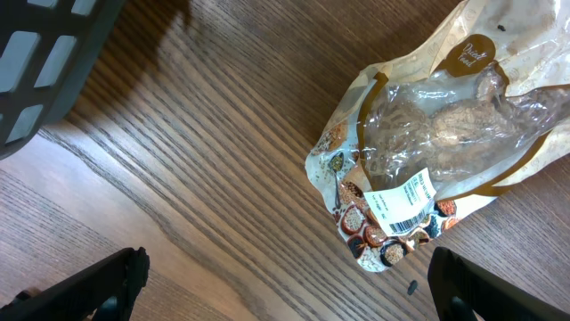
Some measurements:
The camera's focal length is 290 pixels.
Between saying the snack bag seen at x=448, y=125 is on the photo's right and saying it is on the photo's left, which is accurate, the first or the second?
the first

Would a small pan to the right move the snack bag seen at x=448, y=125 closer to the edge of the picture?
no

